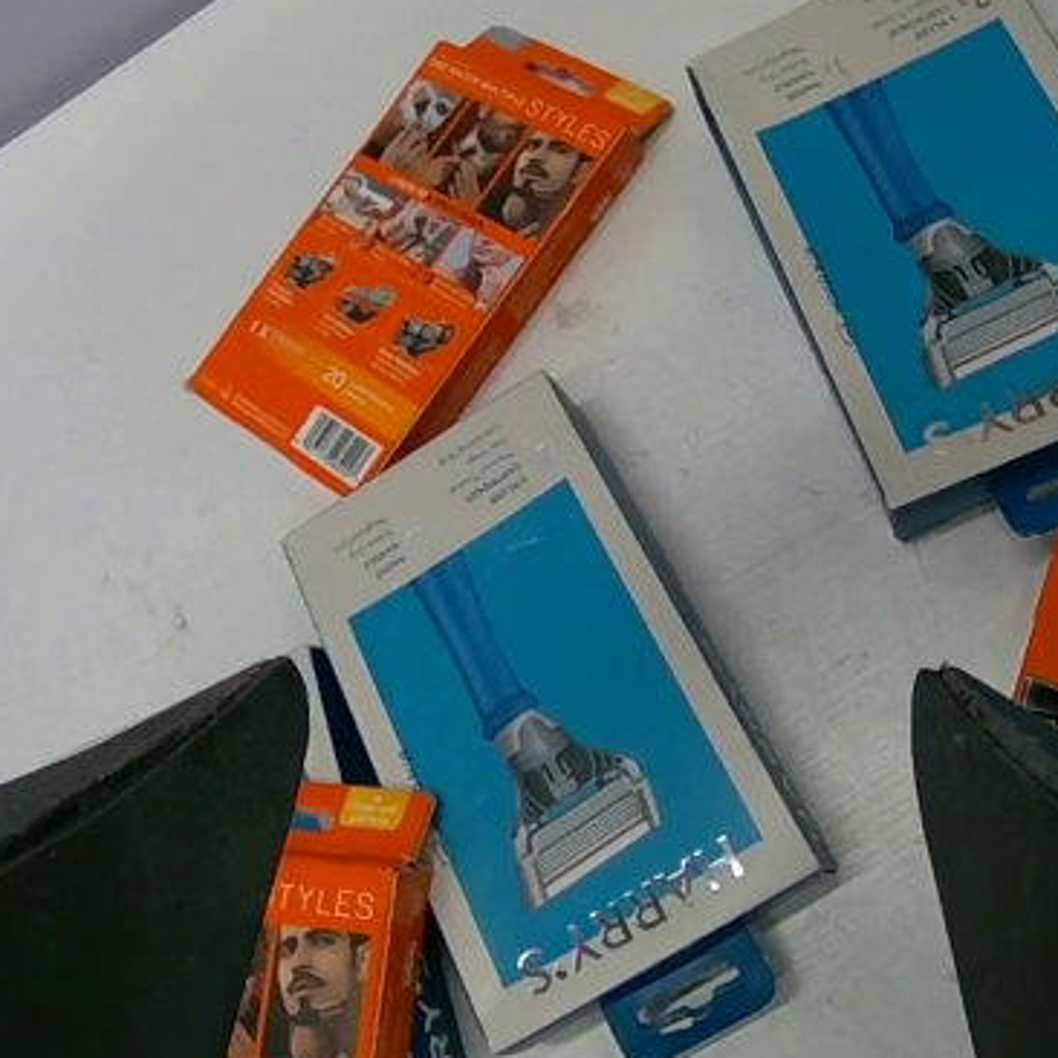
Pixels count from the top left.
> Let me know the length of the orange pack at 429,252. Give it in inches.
7.7 inches.
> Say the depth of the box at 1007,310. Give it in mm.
Approximately 350 millimetres.
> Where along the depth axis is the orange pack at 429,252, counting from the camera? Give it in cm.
Its depth is about 42.6 centimetres.
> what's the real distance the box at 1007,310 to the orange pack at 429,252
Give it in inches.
They're about 8.3 inches apart.
